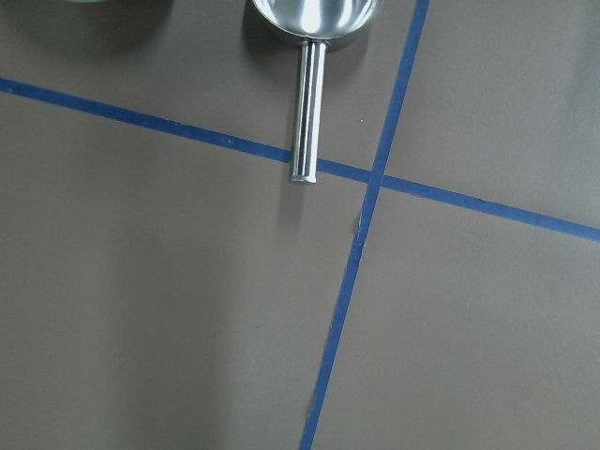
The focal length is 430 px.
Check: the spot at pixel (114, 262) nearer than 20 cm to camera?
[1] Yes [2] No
2

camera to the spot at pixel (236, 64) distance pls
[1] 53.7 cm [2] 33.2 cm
2

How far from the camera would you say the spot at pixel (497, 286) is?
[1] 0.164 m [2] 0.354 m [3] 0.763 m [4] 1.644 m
2

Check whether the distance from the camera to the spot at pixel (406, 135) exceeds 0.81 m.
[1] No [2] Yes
1

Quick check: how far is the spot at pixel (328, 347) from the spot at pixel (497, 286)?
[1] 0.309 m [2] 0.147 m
2

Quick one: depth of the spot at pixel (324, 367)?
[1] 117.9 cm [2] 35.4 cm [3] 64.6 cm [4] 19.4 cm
2

